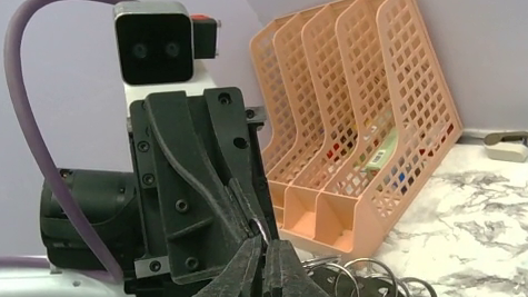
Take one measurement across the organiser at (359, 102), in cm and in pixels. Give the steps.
Physical span ≈ 38.9 cm
Opposite edges: (322, 5), (386, 233)
Span in pixels = √((386 − 322)² + (233 − 5)²) = 237 px
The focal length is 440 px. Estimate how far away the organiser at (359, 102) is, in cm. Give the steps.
Depth = focal length × physical span ÷ span in pixels = 440 × 38.9 ÷ 237 = 72.2 cm
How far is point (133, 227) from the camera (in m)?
0.29
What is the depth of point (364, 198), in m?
0.62
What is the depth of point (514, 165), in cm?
63.3
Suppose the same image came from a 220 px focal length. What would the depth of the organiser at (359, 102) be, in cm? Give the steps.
Depth = focal length × physical span ÷ span in pixels = 220 × 38.9 ÷ 237 = 36.1 cm
